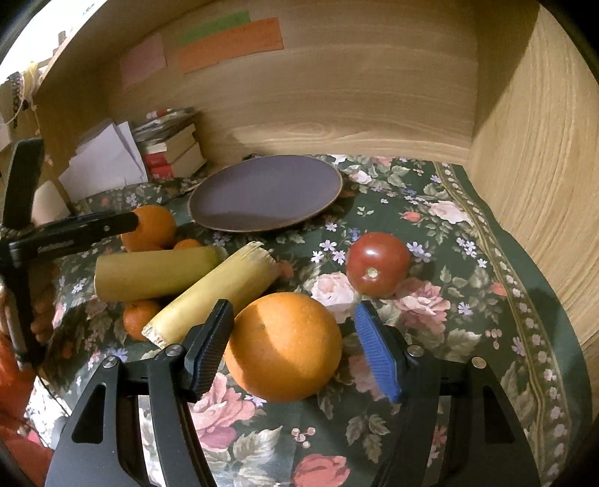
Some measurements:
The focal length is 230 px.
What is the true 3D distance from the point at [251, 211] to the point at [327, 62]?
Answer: Approx. 262 millimeters
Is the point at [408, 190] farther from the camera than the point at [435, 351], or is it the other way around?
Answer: The point at [408, 190]
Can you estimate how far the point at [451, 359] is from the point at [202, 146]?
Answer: Approx. 511 millimeters
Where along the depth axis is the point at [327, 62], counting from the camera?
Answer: Approx. 266 millimeters
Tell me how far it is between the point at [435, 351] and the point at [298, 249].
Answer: Approx. 145 millimeters
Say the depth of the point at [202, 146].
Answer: Approx. 421 millimeters
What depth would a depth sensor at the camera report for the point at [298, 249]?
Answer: Approx. 214 millimeters
